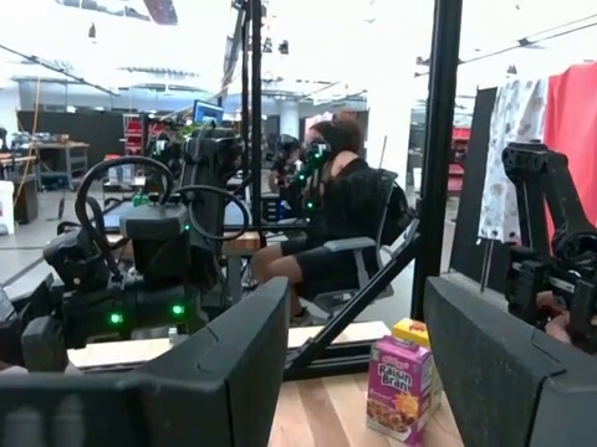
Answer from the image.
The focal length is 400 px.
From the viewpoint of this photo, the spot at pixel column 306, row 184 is 84.8 in away.
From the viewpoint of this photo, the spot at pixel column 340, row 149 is 82.7 in away.
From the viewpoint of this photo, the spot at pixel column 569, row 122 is 105.8 in away.
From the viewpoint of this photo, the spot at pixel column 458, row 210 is 151.5 in away.
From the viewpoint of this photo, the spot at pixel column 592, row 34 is 143.7 in away.
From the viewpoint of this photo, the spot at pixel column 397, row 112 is 181.8 in away.
